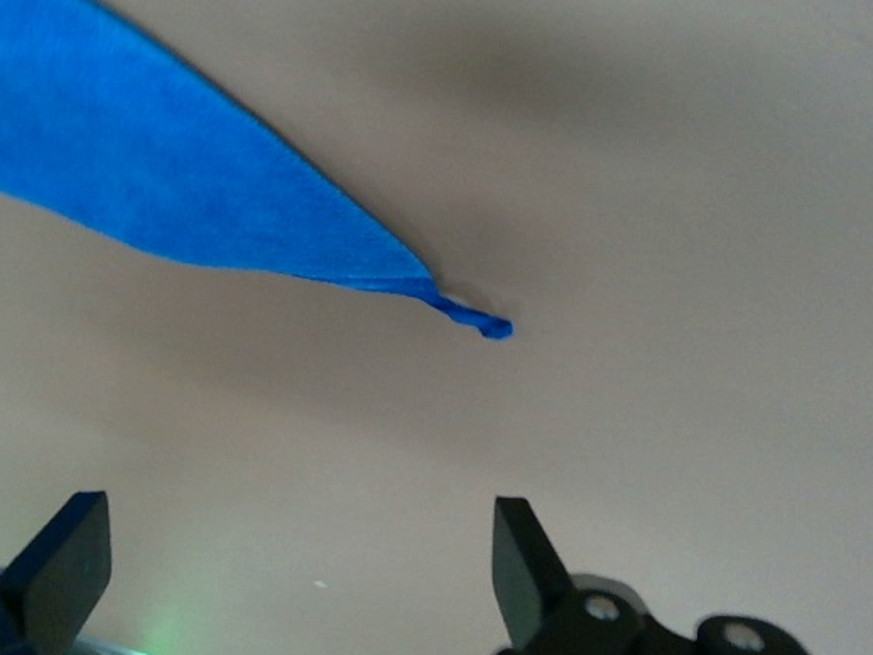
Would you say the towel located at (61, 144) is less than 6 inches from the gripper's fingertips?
No
